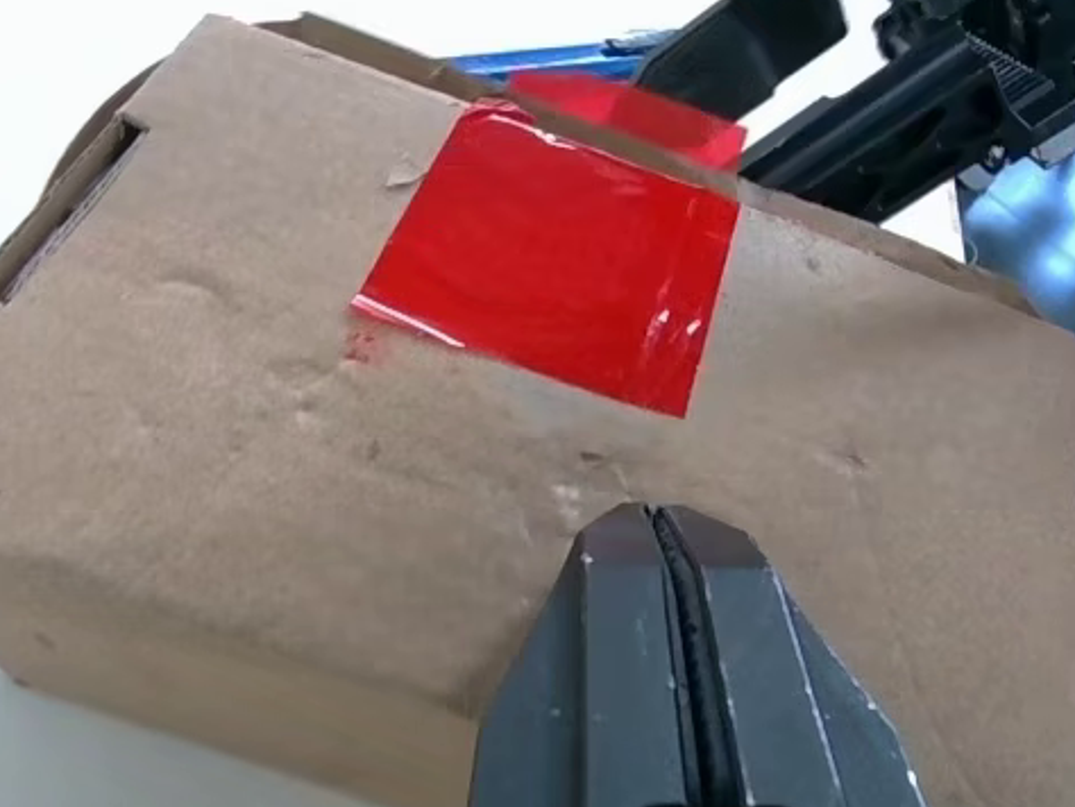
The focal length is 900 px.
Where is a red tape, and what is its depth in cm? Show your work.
Location: (538, 252)
Opposite edges: (414, 199), (711, 310)
Apparent size = sqrt((711 - 414)^2 + (310 - 199)^2) = 317 px
Real size: about 4.5 cm
Distance = focal length * real size / apparent size = 900 * 4.5 / 317 = 12.8 cm
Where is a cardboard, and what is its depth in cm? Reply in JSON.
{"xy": [216, 529], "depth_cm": 9.7}
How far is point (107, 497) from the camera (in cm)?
9.5
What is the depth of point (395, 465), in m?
0.105
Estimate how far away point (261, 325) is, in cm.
11.0
